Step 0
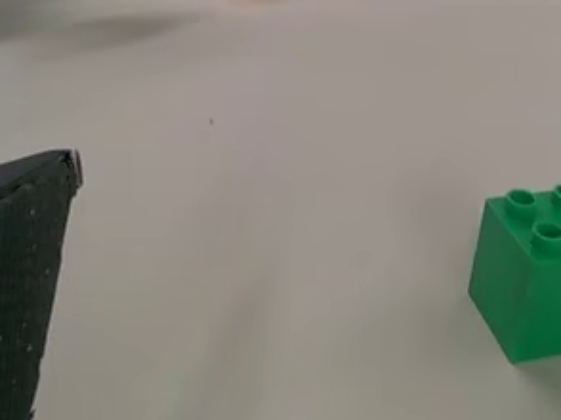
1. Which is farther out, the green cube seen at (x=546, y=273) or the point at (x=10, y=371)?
The green cube seen at (x=546, y=273)
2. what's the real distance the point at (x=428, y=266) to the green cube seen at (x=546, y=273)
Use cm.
5.7 centimetres
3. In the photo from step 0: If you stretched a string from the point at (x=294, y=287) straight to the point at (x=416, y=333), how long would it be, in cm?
4.3 centimetres
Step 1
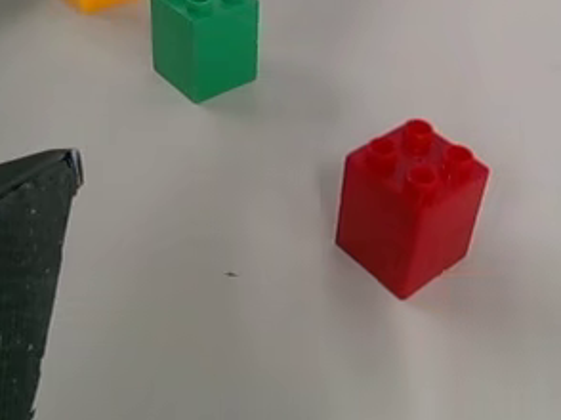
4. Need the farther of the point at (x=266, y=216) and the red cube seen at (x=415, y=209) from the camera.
The point at (x=266, y=216)
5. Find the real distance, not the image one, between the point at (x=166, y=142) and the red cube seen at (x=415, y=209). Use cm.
11.3 centimetres
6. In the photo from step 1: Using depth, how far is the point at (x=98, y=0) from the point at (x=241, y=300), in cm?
18.8 centimetres
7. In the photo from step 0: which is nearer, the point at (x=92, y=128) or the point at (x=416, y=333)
The point at (x=416, y=333)
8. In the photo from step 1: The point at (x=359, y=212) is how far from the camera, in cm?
23.6 centimetres
